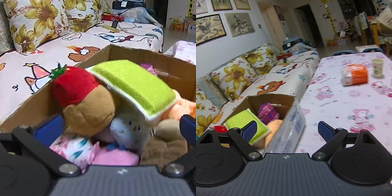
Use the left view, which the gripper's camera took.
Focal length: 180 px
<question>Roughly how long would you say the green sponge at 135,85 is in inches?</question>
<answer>~3.8 inches</answer>
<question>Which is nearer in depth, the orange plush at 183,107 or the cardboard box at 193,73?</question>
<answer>the orange plush</answer>
